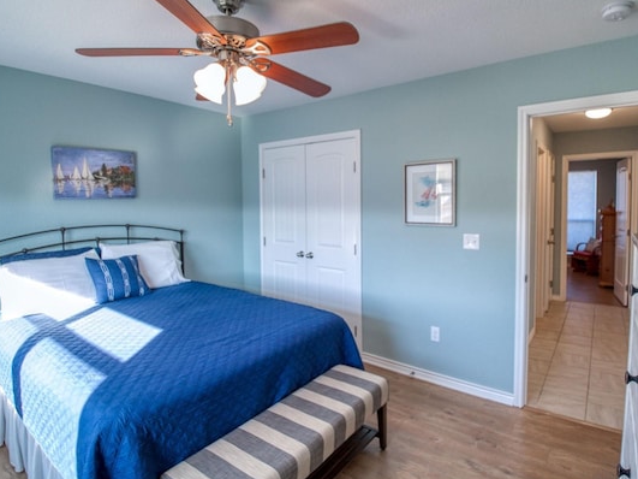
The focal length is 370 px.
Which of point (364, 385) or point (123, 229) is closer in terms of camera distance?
point (364, 385)

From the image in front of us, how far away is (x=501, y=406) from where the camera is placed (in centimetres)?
274

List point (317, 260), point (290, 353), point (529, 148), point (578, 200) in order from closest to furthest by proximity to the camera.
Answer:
point (290, 353), point (529, 148), point (317, 260), point (578, 200)

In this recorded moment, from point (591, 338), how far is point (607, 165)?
5.55 meters

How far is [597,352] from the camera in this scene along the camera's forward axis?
3607mm

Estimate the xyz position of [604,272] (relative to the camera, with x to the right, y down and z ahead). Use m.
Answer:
(4.88, 0.56, 6.15)

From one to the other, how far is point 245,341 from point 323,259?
1782 mm

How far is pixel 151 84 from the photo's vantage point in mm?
3118

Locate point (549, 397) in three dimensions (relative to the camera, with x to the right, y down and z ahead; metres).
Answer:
(1.76, 1.20, 2.81)

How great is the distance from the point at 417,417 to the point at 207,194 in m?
2.95

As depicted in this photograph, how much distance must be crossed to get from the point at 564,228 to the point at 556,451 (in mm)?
4241

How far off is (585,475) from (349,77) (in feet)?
9.77

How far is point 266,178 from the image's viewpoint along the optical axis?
4.18 meters

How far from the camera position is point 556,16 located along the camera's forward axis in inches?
74.7

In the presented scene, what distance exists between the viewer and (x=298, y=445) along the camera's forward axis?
165cm

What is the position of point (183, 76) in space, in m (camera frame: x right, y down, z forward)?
(-1.07, -1.29, 2.90)

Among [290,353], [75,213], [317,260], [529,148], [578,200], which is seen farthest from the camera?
[578,200]

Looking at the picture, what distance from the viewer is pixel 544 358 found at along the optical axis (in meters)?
3.53

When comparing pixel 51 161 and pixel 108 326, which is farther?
pixel 51 161

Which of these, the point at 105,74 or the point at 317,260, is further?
the point at 317,260

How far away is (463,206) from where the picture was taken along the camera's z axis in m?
2.84

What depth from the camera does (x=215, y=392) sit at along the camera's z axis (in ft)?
5.56

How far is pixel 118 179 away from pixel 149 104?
78cm
